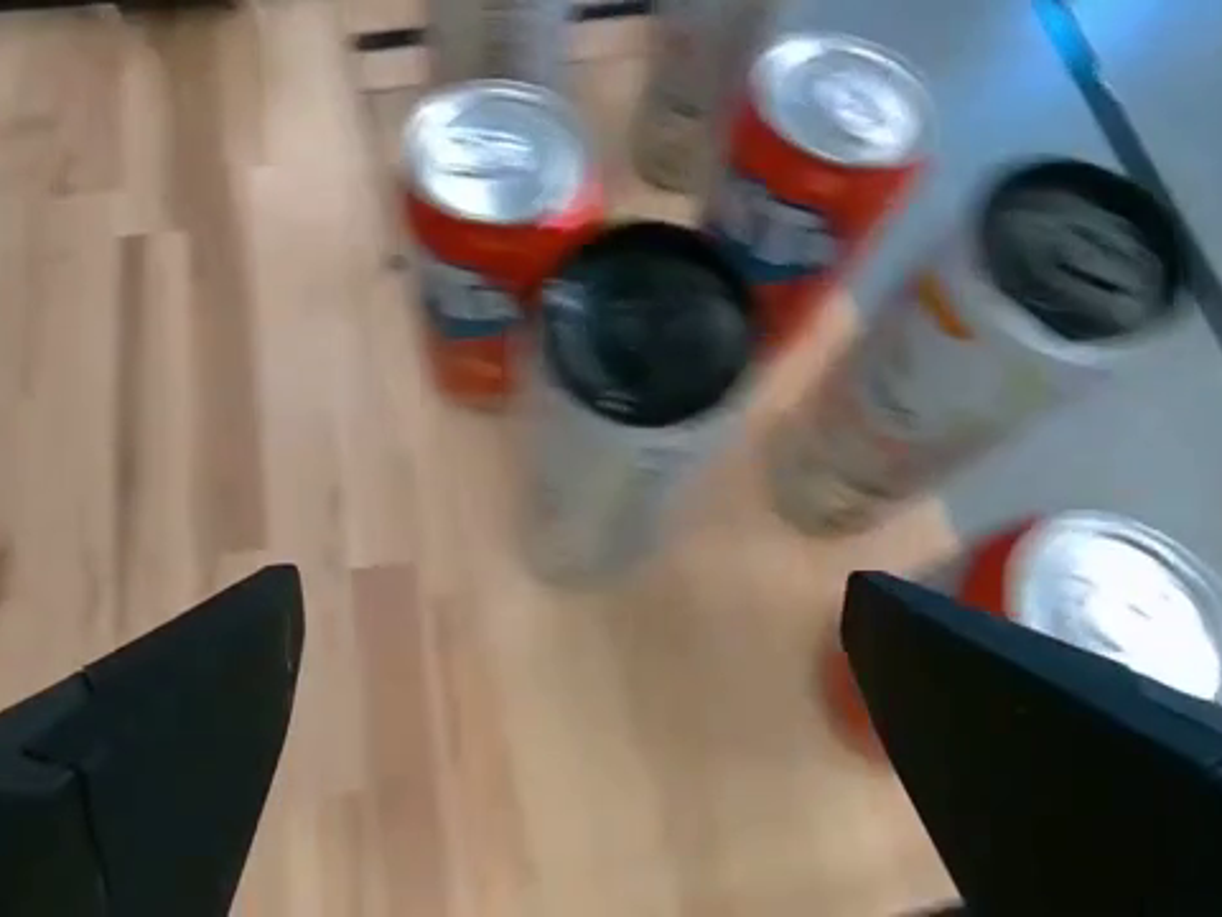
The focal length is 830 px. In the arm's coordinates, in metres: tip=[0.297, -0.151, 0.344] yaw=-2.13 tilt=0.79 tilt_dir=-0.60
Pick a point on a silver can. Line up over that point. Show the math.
Silver can: at (497, 39)
Spot straight below the gripper: (518, 750)
Offset right in the image: about -0.013 m
Offset up in the image: about 0.226 m
Image right, in the arm's axes = (cos(yaw), sin(yaw)) = (cos(-2.13), sin(-2.13)) = (-0.531, -0.848)
Image up, in the arm's axes = (-sin(yaw), cos(yaw)) = (0.848, -0.531)
Move = offset right * image right + offset up * image up = -0.013 * (-0.531, -0.848) + 0.226 * (0.848, -0.531) = (0.199, -0.109) m
New position = tip + move = (0.297, -0.151) + (0.199, -0.109) = (0.496, -0.260) m
Length of the move = sqrt(0.199^2 + (-0.109)^2) = 0.227 m
Lined up before the move (within 0.02 m)? 0.227 >= 0.02, so no
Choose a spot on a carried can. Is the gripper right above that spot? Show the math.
Carried can: at (1042, 301)
Spot straight below the gripper: (518, 750)
Offset right in the image: about 0.117 m
Offset up in the image: about 0.088 m
Image right, in the arm's axes = (cos(yaw), sin(yaw)) = (cos(-2.13), sin(-2.13)) = (-0.531, -0.848)
Image up, in the arm's axes = (-sin(yaw), cos(yaw)) = (0.848, -0.531)
Move = offset right * image right + offset up * image up = 0.117 * (-0.531, -0.848) + 0.088 * (0.848, -0.531) = (0.012, -0.146) m
New position = tip + move = (0.297, -0.151) + (0.012, -0.146) = (0.309, -0.297) m
Length of the move = sqrt(0.012^2 + (-0.146)^2) = 0.146 m
Lined up (within 0.02 m)? 0.146 >= 0.02, so no
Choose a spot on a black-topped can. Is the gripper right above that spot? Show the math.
Black-topped can: at (645, 355)
Spot straight below the gripper: (518, 750)
Offset right in the image: about 0.021 m
Offset up in the image: about 0.071 m
Image right, in the arm's axes = (cos(yaw), sin(yaw)) = (cos(-2.13), sin(-2.13)) = (-0.531, -0.848)
Image up, in the arm's axes = (-sin(yaw), cos(yaw)) = (0.848, -0.531)
Move = offset right * image right + offset up * image up = 0.021 * (-0.531, -0.848) + 0.071 * (0.848, -0.531) = (0.049, -0.056) m
New position = tip + move = (0.297, -0.151) + (0.049, -0.056) = (0.346, -0.207) m
Length of the move = sqrt(0.049^2 + (-0.056)^2) = 0.074 m
Lined up (within 0.02 m)? 0.074 >= 0.02, so no
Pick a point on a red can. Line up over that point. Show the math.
Red can: at (833, 118)
Spot straight below the gripper: (518, 750)
Offset right in the image: about 0.092 m
Offset up in the image: about 0.174 m
Image right, in the arm's axes = (cos(yaw), sin(yaw)) = (cos(-2.13), sin(-2.13)) = (-0.531, -0.848)
Image up, in the arm's axes = (-sin(yaw), cos(yaw)) = (0.848, -0.531)
Move = offset right * image right + offset up * image up = 0.092 * (-0.531, -0.848) + 0.174 * (0.848, -0.531) = (0.099, -0.170) m
New position = tip + move = (0.297, -0.151) + (0.099, -0.170) = (0.396, -0.321) m
Length of the move = sqrt(0.099^2 + (-0.170)^2) = 0.197 m
Lined up before the move (within 0.02 m)? 0.197 >= 0.02, so no
